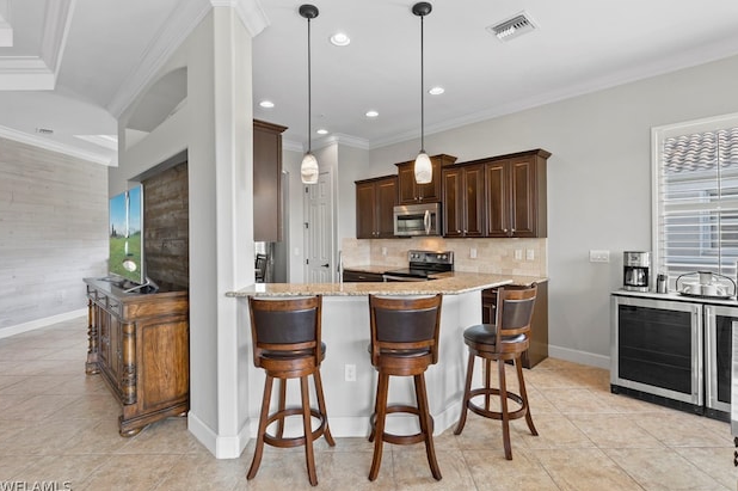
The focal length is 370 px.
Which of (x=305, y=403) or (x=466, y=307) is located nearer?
(x=305, y=403)

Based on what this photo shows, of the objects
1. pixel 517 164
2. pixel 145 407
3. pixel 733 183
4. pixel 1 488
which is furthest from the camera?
pixel 517 164

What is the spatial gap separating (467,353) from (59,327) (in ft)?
20.5

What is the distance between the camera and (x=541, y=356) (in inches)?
165

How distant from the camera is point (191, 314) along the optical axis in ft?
8.82

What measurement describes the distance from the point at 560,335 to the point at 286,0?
4.18 m

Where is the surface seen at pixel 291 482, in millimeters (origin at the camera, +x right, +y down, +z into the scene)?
(-438, 1342, 2133)

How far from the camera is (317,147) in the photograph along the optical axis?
6.17 metres

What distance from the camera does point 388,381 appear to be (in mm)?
2368

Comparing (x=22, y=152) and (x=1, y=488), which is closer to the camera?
(x=1, y=488)

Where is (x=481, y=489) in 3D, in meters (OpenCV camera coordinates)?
(0.62, 1.34, 2.07)

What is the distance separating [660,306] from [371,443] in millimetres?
2583

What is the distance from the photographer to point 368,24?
288 centimetres

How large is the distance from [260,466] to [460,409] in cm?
148

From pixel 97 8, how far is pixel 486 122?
4.05 meters

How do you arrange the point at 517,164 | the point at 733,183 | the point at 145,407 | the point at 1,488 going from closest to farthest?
the point at 1,488 < the point at 145,407 < the point at 733,183 < the point at 517,164

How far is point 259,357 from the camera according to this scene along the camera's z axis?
7.14 ft

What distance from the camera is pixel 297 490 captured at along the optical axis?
2063 mm

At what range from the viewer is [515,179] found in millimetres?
4219

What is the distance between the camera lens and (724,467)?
2237 mm

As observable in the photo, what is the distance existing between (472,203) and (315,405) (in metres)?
3.04

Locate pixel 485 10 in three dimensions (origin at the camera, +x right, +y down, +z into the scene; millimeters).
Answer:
(852, -1722, 2734)

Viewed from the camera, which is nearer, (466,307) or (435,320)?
(435,320)
